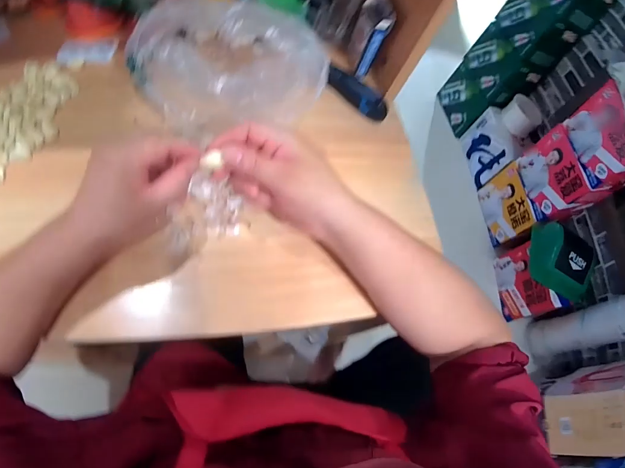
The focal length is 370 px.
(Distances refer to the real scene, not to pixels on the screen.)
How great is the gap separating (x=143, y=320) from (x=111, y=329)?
3.3cm

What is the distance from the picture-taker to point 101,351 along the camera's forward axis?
850 mm

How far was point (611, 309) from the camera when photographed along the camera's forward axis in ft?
3.090

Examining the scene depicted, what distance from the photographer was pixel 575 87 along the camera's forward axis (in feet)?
3.639

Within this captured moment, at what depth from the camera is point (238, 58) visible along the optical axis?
0.423 m

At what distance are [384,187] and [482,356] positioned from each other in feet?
0.712

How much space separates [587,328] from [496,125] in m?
0.883

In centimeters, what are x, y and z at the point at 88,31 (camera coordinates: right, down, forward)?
(-29.9, -27.0, 37.1)

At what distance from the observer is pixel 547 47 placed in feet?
3.605

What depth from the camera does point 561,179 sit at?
105.8 centimetres

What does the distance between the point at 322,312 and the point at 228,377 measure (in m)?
0.231

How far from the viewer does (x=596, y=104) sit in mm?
880

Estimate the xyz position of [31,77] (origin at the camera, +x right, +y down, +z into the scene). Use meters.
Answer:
(-0.350, -0.193, 0.330)

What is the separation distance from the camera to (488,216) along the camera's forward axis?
1426mm

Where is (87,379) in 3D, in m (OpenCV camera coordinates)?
(-0.609, 0.407, 0.815)

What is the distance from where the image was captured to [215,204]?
354 millimetres

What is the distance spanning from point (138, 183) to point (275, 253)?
0.155 m
